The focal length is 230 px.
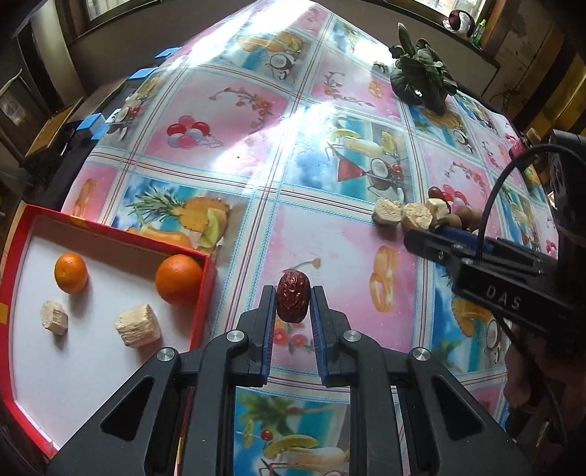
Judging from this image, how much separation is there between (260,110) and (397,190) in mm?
170

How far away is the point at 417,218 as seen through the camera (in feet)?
0.565

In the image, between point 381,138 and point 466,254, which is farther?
point 381,138

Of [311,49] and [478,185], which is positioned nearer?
[478,185]

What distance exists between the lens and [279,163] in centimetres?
20.5

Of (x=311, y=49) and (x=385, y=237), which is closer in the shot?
(x=385, y=237)

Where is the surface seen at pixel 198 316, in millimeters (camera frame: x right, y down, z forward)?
(-57, 48, 125)

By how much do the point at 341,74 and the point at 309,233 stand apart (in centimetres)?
26.6

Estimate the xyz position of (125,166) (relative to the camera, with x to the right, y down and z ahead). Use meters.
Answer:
(-0.169, -0.073, 0.179)

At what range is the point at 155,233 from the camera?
169mm

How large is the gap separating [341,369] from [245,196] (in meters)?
0.156

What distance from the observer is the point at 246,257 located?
0.555ft

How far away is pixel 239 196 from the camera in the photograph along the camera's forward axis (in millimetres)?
189

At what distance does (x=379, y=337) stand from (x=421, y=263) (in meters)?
0.076

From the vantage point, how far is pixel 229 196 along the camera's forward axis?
0.616ft

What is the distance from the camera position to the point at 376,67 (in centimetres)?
30.7

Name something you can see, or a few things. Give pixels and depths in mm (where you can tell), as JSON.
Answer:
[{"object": "red date", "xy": [293, 299], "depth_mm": 114}, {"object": "green bottle", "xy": [479, 31]}, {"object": "glossy tablecloth", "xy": [235, 153], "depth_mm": 207}]

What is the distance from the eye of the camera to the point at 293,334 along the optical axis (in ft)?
0.491
